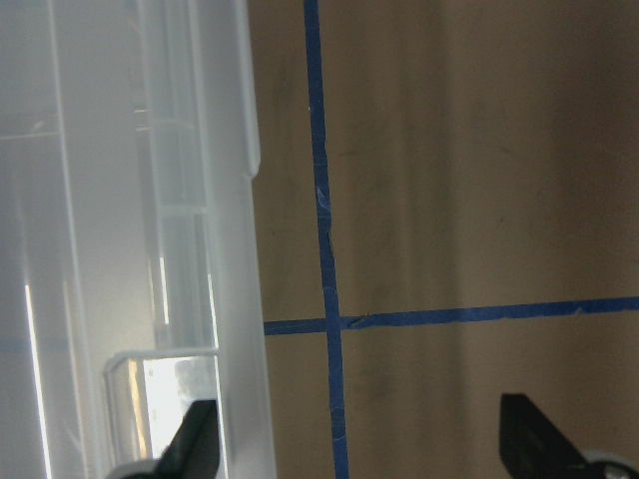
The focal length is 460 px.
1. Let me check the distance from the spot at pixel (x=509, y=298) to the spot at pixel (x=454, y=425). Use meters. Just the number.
0.100
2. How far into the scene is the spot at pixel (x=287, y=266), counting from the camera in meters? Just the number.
0.330
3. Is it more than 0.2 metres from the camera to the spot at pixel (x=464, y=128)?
Yes
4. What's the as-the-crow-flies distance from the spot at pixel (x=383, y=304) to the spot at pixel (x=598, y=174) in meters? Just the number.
0.177
